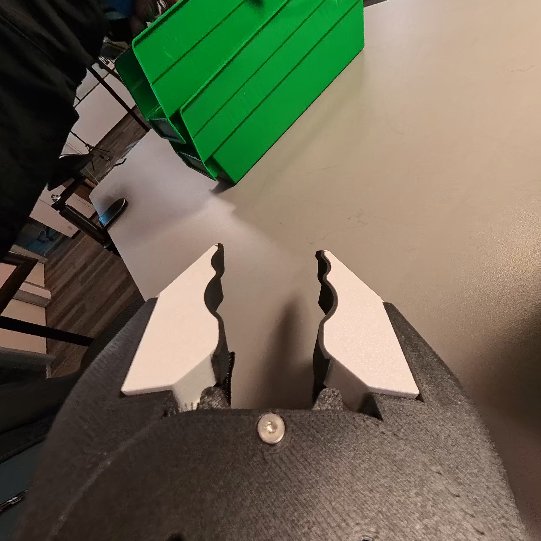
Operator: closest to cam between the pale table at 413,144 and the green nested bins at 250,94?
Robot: The pale table
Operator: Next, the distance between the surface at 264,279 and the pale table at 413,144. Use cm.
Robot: Around 17.6 cm
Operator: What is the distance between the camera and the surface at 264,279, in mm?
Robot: Around 206 mm
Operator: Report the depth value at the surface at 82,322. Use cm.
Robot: Around 206.3 cm
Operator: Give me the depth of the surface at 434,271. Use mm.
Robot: Around 145 mm
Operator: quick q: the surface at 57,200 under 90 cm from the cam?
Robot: Yes
